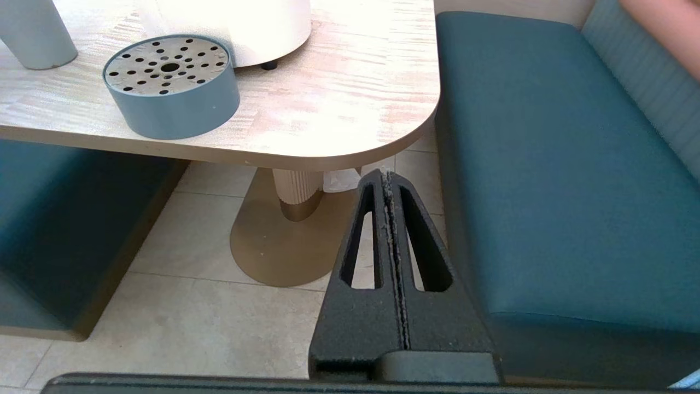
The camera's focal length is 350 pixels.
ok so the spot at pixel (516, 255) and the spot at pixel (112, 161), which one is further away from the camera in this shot That would be the spot at pixel (112, 161).
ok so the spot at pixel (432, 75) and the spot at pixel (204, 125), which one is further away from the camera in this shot That would be the spot at pixel (432, 75).
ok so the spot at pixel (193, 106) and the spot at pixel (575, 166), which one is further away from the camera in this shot That would be the spot at pixel (575, 166).
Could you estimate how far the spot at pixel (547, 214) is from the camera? It's 66.7 cm away.
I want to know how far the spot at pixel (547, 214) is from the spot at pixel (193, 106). Around 63.2 cm, point to point.
